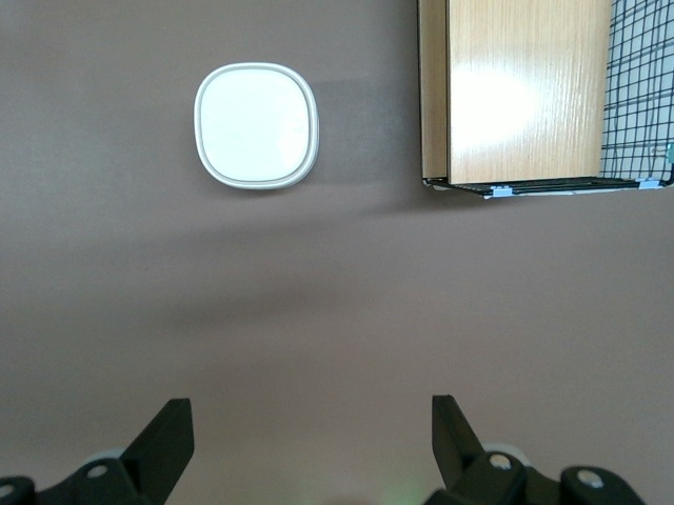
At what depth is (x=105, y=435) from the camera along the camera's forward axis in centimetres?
66.6

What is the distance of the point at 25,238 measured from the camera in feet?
1.955

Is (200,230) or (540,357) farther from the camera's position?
(540,357)

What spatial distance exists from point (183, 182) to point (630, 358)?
2.415 ft

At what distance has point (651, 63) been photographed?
35.3 centimetres

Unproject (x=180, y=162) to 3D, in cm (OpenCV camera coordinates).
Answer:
(-22.8, -12.9, 57.3)

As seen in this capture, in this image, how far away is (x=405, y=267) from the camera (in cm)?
60.5

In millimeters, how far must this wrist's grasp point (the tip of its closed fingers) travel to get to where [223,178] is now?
335

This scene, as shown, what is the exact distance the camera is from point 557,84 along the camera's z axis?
396mm

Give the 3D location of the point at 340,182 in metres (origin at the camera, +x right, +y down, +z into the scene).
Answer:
(-0.001, -0.101, 0.579)

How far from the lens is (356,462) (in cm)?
67.6

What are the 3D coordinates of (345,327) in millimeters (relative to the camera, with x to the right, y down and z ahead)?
(7, 115, 626)

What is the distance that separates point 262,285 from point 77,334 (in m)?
0.305

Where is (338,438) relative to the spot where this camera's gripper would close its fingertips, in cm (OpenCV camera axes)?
(0.5, 25.2, 51.2)

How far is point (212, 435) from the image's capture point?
665 mm

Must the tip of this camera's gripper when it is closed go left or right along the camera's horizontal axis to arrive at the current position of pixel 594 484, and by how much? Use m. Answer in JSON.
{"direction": "right", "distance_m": 0.063}

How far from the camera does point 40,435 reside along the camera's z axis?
666 mm

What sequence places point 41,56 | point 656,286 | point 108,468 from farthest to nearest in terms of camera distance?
point 656,286, point 41,56, point 108,468

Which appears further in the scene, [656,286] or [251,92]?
[656,286]

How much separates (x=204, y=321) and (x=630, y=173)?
22.45 inches

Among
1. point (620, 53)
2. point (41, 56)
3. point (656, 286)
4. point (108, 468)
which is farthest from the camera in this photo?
point (656, 286)

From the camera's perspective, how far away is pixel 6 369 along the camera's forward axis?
2.102 feet

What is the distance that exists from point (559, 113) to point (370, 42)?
0.876 ft

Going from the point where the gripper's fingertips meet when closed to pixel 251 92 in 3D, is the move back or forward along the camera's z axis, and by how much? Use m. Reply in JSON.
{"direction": "forward", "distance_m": 0.270}

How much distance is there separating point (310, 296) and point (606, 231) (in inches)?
17.66

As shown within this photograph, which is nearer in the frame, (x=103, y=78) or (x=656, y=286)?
(x=103, y=78)

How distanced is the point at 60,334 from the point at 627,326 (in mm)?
884
